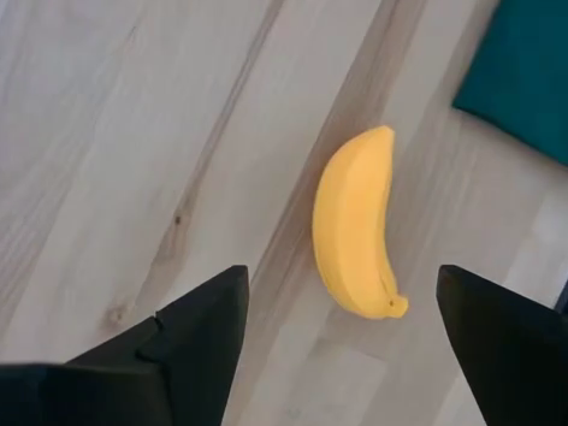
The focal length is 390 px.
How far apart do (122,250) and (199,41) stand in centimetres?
10.5

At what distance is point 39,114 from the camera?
0.18 m

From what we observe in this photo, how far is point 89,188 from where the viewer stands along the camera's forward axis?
18.6cm

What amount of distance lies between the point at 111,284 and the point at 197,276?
41mm

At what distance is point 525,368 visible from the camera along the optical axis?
2.66 inches

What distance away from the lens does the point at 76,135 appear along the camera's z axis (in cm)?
18.2

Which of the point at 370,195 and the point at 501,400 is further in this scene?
the point at 370,195

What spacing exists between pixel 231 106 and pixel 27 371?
16.6 centimetres

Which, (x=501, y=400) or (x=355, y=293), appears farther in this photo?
(x=355, y=293)

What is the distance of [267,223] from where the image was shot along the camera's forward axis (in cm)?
20.2

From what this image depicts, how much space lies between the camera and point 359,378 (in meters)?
0.23

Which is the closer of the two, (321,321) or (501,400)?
(501,400)

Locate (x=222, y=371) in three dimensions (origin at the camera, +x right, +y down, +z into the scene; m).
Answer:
(-0.013, 0.035, 0.086)

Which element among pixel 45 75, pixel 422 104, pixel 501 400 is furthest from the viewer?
pixel 422 104

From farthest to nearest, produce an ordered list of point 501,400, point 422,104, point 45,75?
point 422,104 → point 45,75 → point 501,400

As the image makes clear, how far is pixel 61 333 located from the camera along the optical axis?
19.5cm

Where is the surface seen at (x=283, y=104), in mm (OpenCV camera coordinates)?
(0, -54, 193)

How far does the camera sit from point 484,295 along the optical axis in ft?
0.27

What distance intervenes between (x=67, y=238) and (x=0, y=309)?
45 mm

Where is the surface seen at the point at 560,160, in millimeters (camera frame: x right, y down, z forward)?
(156, -30, 208)

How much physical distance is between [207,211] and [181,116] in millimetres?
47

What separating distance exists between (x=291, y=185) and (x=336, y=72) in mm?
61

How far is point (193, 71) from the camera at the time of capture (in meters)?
0.18
